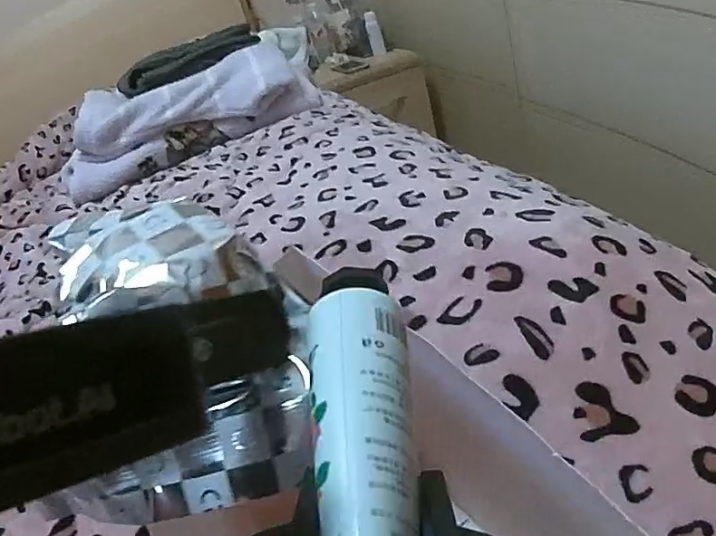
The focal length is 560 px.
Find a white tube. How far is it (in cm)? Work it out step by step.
Pixel: (369, 435)
Endpoints: (322, 531), (419, 527)
Size in pixels = √((419 − 322)² + (531 − 527)²) = 97 px
Physical size ≈ 1.7 cm
Depth = focal length × physical size ÷ size in pixels = 560 × 1.7 ÷ 97 = 9.8 cm
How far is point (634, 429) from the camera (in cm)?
33.2
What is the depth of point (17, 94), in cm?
139.7
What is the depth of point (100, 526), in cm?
36.0
